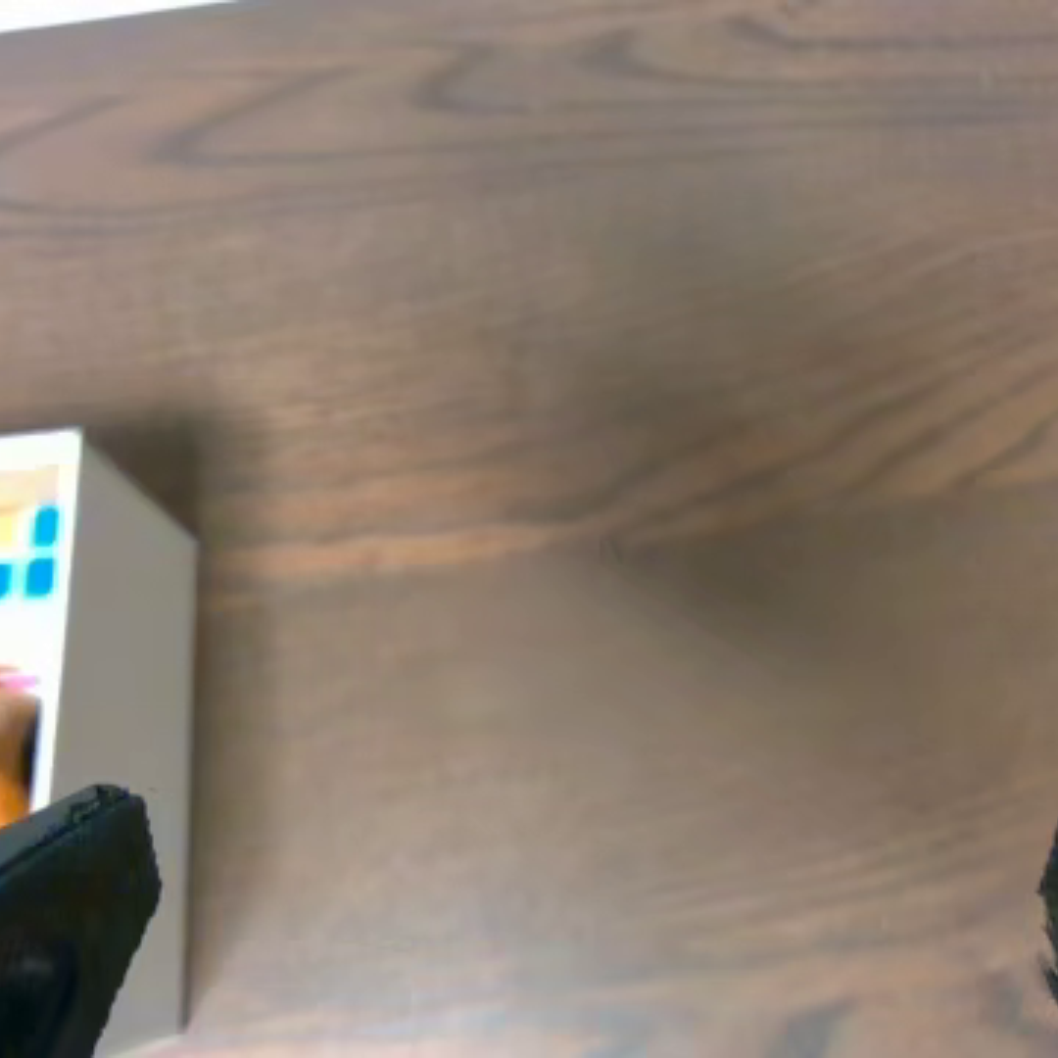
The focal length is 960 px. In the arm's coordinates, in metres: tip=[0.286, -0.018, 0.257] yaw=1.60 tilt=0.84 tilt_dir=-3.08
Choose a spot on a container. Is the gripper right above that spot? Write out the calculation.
Container: pixel (133, 674)
Where the gripper would land: (621, 924)
Error right in the image ≈ -0.165 m
Error up in the image ≈ 0.077 m
Image right, in the arm's axes = (cos(yaw), sin(yaw)) = (cos(1.60), sin(1.60)) = (-0.029, 1.000)
Image up, in the arm's axes = (-sin(yaw), cos(yaw)) = (-1.000, -0.029)
Move = error right · image right + error up · image up = -0.165 · (-0.029, 1.000) + 0.077 · (-1.000, -0.029) = (-0.072, -0.167) m
New position = tip + move = (0.286, -0.018) + (-0.072, -0.167) = (0.214, -0.185) m
Length of the move = √((-0.072)² + (-0.167)²) = 0.182 m
Lined up (within 0.02 m)? 0.182 ≥ 0.02, so no
